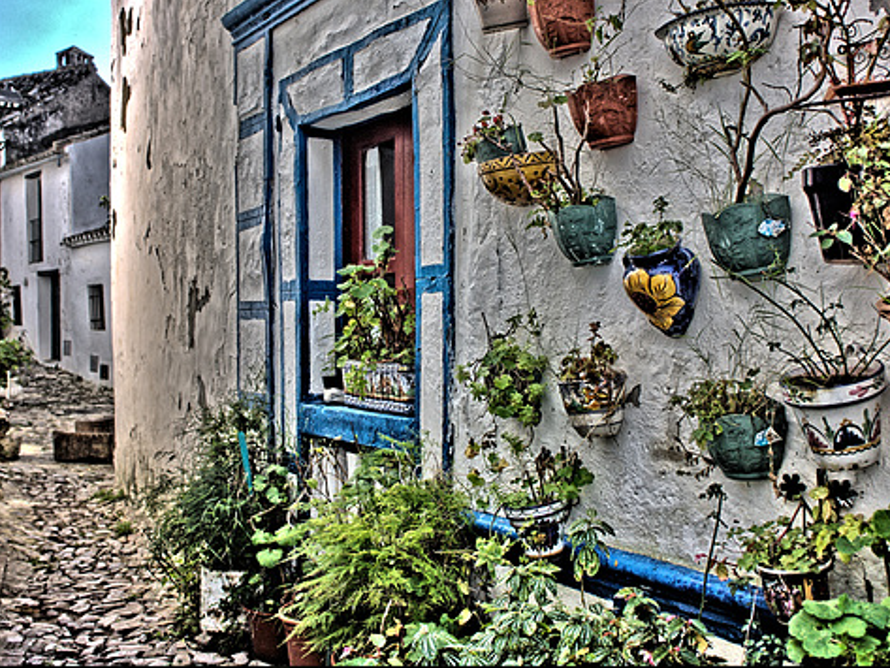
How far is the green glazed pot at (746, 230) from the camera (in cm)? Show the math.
Edge pixels: (703, 228), (791, 228)
Real size: about 23.9 cm
Size in the image = 791 - 703 = 88 px
Focal length: about 920 px
Distance from the camera = focal length * real size / size in the image = 920 * 23.9 / 88 = 249.9 cm
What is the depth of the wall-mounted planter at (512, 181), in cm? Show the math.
Edge pixels: (477, 171), (556, 171)
Real size: about 27.9 cm
Size in the image = 556 - 477 = 79 px
Distance from the camera = focal length * real size / size in the image = 920 * 27.9 / 79 = 324.9 cm
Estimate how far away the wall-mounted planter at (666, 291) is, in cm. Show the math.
Edge pixels: (675, 246), (675, 337)
Real size: about 27.3 cm
Size in the image = 337 - 246 = 91 px
Distance from the camera = focal length * real size / size in the image = 920 * 27.3 / 91 = 276.0 cm
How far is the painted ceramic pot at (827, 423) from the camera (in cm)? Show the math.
Edge pixels: (875, 362), (875, 464)
Real size: about 24.9 cm
Size in the image = 464 - 362 = 102 px
Distance from the camera = focal length * real size / size in the image = 920 * 24.9 / 102 = 224.6 cm
